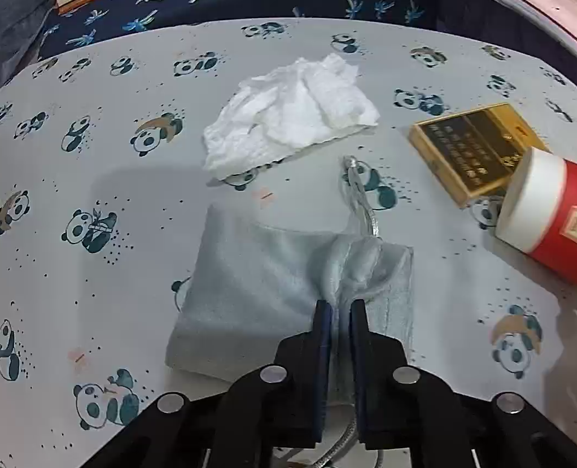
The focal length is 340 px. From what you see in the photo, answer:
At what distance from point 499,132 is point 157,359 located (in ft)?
0.738

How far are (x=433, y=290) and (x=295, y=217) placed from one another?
0.073 m

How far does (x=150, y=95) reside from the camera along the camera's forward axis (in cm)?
21.0

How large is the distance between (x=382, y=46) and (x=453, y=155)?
0.136 metres

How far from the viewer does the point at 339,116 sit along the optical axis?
6.91 inches

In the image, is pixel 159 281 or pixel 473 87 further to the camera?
pixel 473 87

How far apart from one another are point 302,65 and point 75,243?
16.3 centimetres

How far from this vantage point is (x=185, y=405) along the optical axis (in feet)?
0.231

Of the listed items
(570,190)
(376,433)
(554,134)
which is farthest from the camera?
(554,134)

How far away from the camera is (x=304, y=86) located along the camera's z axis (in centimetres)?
17.5

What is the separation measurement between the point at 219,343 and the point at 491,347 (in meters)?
0.117

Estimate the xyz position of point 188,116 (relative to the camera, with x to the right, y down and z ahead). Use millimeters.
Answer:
(-64, -73, 197)

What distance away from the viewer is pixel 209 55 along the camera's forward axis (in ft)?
0.761

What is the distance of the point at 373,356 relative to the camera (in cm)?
8.6

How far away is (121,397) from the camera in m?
0.117

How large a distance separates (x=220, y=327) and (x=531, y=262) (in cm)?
15.7

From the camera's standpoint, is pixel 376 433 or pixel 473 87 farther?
pixel 473 87

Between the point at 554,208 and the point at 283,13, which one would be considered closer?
the point at 554,208

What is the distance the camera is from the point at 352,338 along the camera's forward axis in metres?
0.098

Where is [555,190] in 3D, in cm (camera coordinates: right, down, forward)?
(11.4, -1.8, 11.1)

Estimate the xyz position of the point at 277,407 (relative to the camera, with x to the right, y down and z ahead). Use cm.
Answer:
(-0.4, 4.1, 7.3)

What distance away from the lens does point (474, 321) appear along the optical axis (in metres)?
0.131

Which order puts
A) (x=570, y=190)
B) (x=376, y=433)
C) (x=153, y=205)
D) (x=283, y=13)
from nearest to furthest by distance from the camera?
(x=376, y=433)
(x=570, y=190)
(x=153, y=205)
(x=283, y=13)
